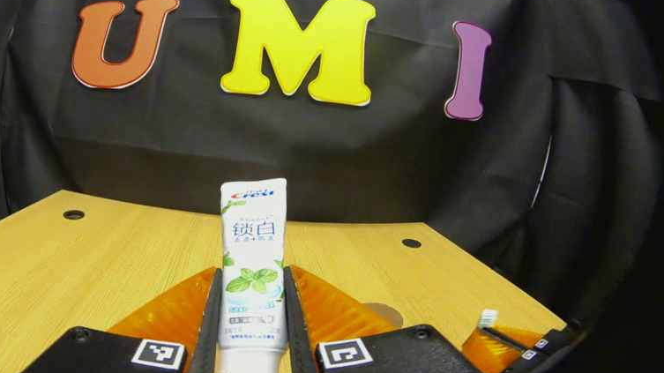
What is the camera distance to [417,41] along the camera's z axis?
2.000 feet

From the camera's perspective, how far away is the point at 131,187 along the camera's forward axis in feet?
1.821

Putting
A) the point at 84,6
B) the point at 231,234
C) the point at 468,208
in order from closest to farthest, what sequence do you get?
1. the point at 231,234
2. the point at 84,6
3. the point at 468,208

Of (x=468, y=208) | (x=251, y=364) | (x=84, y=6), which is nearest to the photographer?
(x=251, y=364)

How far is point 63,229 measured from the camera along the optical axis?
1.174 feet

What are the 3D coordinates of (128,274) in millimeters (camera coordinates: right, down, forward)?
(-301, 170, 336)

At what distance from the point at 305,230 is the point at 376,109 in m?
0.362

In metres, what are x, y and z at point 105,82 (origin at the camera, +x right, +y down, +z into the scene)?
(-0.509, -0.271, 0.451)

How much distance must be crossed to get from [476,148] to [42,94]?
119.6cm

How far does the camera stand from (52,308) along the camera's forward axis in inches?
7.67

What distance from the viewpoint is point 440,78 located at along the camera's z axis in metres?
0.640

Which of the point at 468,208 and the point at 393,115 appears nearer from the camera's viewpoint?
the point at 393,115

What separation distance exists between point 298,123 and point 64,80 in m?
0.608

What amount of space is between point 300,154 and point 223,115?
20.1 centimetres

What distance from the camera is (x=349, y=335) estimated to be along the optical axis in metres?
0.088

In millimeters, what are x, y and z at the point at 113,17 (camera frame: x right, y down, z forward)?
(-503, -473, 411)

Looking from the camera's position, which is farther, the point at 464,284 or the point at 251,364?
the point at 464,284

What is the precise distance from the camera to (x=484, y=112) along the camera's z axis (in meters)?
0.697

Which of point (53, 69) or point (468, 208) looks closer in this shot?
point (53, 69)

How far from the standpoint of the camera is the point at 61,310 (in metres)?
0.201

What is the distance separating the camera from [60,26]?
0.345 metres

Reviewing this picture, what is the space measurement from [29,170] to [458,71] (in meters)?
1.199

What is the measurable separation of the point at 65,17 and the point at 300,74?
0.669 m
